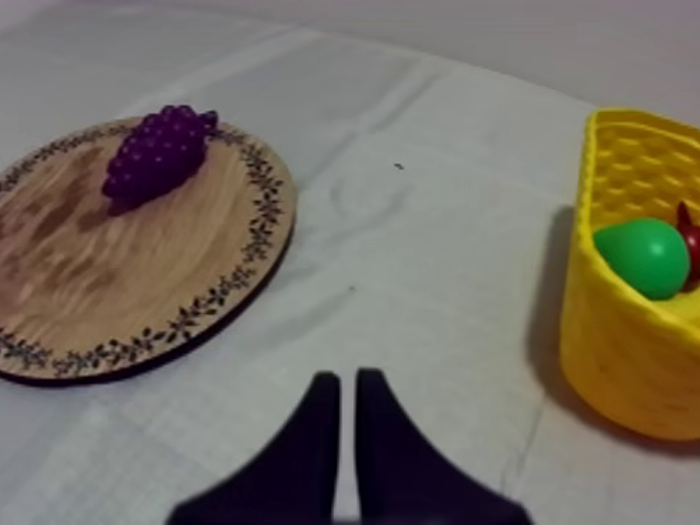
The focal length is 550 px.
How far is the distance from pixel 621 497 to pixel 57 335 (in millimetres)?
361

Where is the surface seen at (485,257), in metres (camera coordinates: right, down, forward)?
(0.100, -0.004, 0.394)

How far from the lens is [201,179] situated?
44.2 cm

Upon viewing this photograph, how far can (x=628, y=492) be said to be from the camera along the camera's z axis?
0.859 feet

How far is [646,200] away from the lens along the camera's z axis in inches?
15.40

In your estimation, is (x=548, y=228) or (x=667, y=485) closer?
(x=667, y=485)

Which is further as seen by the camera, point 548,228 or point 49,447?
point 548,228

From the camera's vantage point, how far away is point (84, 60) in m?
0.642

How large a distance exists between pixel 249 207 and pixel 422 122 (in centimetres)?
21.3

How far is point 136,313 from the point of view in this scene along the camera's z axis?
1.100ft

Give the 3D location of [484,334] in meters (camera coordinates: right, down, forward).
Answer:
(0.087, 0.047, 0.343)

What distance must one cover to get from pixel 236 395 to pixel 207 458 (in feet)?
0.141

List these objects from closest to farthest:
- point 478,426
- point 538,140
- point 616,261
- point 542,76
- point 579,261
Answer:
1. point 579,261
2. point 478,426
3. point 616,261
4. point 538,140
5. point 542,76

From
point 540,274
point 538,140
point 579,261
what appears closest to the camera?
point 579,261

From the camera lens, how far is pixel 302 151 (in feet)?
1.577

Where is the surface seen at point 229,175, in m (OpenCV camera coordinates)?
(-0.101, -0.073, 0.444)

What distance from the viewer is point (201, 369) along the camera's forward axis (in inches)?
12.41

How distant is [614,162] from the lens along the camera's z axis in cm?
37.6

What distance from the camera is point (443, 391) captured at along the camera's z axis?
31.1 cm

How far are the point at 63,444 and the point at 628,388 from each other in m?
0.317

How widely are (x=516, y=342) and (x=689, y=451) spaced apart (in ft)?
0.456

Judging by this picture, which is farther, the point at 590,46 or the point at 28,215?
the point at 590,46

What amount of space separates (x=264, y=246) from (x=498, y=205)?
19.6cm
